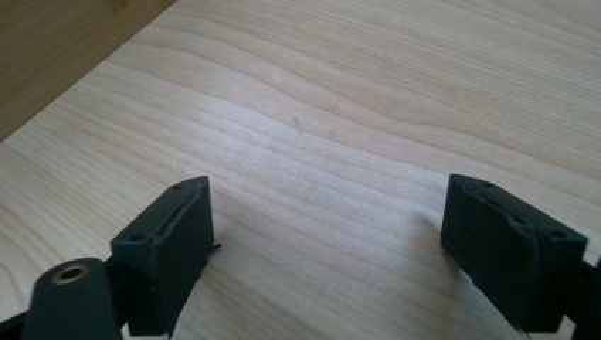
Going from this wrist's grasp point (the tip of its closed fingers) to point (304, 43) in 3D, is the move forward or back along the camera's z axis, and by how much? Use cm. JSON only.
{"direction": "forward", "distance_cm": 3.8}

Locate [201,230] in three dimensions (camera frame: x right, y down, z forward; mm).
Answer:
(-25, 16, 80)

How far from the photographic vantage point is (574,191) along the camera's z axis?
11.0 centimetres

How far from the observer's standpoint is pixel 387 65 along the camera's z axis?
0.14 m

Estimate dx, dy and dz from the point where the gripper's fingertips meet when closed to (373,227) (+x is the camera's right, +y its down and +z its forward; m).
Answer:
(0.016, 0.013, -0.008)

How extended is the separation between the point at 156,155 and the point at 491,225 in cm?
11.2

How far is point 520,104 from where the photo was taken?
13.0 centimetres

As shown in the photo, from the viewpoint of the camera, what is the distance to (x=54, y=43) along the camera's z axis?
0.12m

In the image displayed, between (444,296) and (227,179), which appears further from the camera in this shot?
(227,179)

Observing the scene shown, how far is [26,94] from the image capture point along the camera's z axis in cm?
12.2

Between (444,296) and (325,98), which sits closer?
(444,296)

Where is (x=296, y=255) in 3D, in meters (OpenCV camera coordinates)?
(-0.001, 0.028, 0.100)

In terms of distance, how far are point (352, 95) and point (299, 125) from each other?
0.091ft

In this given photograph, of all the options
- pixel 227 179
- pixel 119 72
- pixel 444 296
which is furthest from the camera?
pixel 119 72

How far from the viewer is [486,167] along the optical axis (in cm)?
11.5

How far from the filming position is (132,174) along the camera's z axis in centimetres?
11.5

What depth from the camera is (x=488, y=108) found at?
0.13 m

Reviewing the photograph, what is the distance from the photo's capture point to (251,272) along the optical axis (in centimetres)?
9.7

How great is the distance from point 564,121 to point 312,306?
0.414 feet

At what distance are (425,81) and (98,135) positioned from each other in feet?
0.46

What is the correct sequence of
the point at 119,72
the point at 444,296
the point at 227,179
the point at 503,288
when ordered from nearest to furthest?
the point at 503,288
the point at 444,296
the point at 227,179
the point at 119,72

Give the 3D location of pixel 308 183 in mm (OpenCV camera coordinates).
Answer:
(3, 5, 112)

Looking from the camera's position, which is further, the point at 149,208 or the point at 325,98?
the point at 325,98

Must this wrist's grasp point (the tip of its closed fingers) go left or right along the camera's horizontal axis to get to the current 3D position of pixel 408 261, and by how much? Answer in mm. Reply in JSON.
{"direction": "right", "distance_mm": 26}

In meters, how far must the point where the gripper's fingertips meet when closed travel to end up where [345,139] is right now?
0.02

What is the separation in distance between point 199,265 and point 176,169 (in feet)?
0.16
